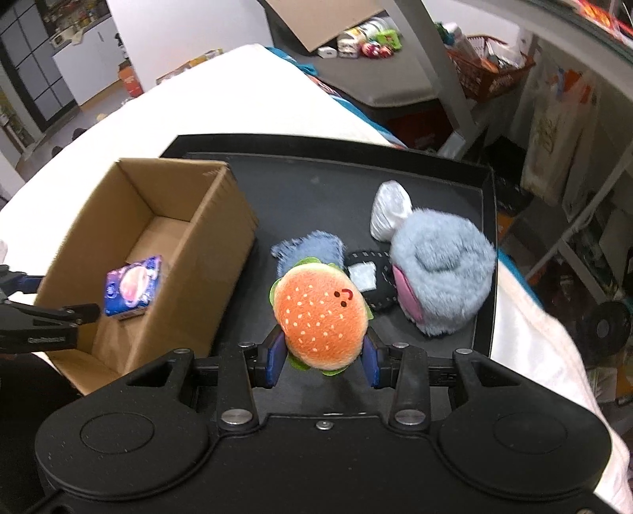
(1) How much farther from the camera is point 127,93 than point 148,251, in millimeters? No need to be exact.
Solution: 1304 mm behind.
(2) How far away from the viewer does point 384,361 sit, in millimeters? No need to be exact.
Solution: Estimated at 97 mm.
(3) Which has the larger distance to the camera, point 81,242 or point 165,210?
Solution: I think point 165,210.
